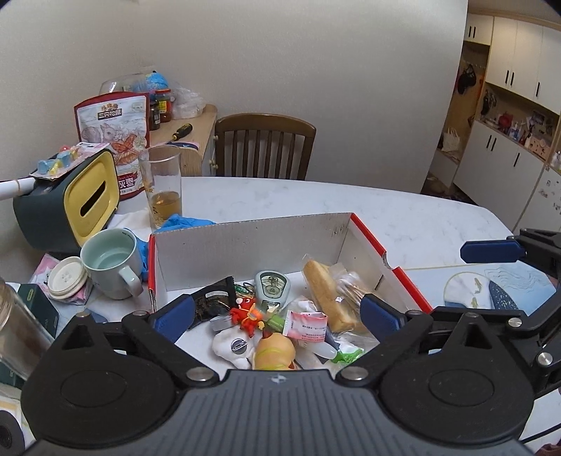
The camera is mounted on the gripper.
Operator: Where in the image do you see any box, and how far from the camera (in cm)?
Robot: x=252, y=241, 34.8 cm
